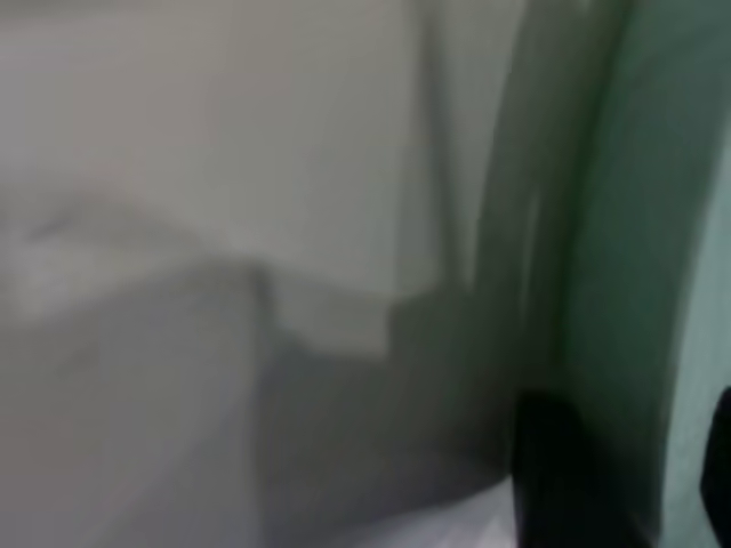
Looking at this photo, what's the depth of the spot at [318, 155]?

Approximately 92 millimetres.

How far is the spot at [331, 83] from where the picture was taken?

Approximately 90 millimetres.

Depth to the spot at [266, 143], please.

Approximately 86 millimetres.

